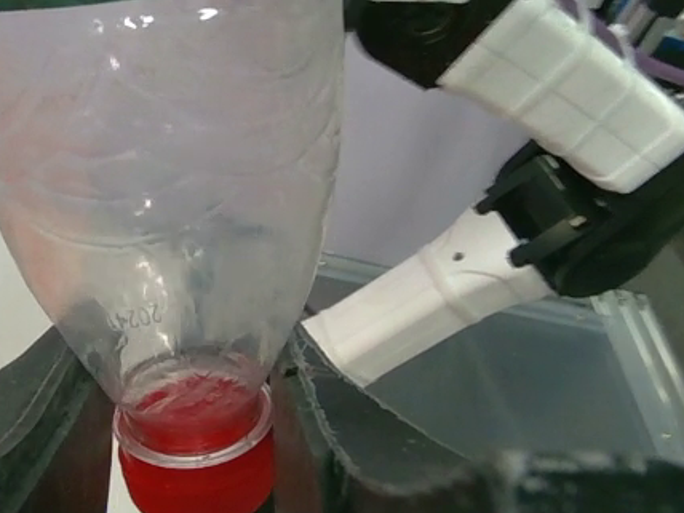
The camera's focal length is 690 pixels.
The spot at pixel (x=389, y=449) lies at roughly 0.077 m from the camera.
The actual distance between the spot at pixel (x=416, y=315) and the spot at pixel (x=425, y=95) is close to 0.306 m.
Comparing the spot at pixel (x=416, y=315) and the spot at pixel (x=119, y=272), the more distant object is the spot at pixel (x=416, y=315).
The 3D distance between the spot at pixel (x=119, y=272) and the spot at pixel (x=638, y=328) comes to 0.952 m.
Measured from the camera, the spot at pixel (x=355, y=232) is 0.843 m away.
